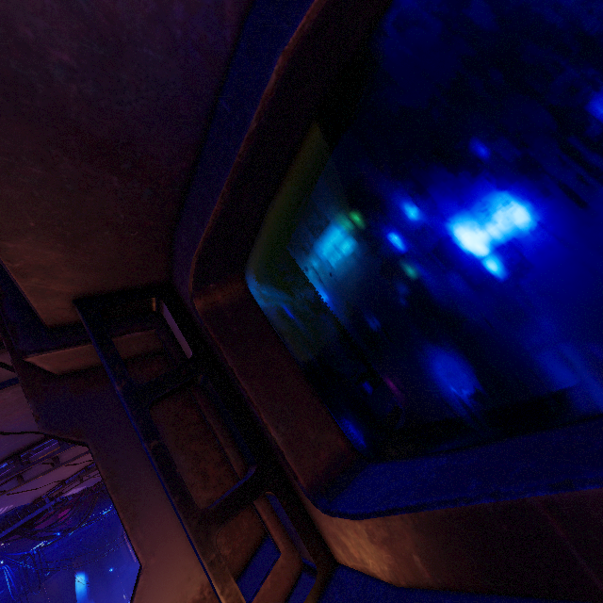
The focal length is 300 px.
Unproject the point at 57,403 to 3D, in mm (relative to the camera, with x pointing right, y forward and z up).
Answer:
(-1321, 1636, -555)

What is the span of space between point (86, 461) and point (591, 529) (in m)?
11.2

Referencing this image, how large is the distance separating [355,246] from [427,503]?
707mm

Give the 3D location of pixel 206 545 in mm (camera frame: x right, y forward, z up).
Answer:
(-341, 1086, -877)

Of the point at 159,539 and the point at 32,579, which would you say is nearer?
the point at 159,539

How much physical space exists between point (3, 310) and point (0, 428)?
3.89 meters

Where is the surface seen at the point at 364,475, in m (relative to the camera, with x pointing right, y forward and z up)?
(0.24, 1.15, -0.66)

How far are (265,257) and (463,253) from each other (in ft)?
2.55

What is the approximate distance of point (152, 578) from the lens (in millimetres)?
1436

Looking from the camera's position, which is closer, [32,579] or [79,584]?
[32,579]

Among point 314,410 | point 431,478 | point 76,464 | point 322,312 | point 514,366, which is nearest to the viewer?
point 514,366

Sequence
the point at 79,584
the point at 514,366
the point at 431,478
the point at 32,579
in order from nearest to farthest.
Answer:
the point at 514,366 < the point at 431,478 < the point at 32,579 < the point at 79,584

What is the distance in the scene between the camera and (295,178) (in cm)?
101

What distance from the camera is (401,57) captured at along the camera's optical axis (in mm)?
736

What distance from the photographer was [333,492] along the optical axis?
1.15m

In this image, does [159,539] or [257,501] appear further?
[159,539]

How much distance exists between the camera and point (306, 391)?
1346 mm

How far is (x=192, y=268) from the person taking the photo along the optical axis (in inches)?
47.1

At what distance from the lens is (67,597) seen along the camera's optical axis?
1602 inches

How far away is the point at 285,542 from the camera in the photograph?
1.35m

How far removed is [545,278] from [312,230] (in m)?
0.65

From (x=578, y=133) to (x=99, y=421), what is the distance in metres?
2.20

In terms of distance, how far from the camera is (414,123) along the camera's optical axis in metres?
0.75
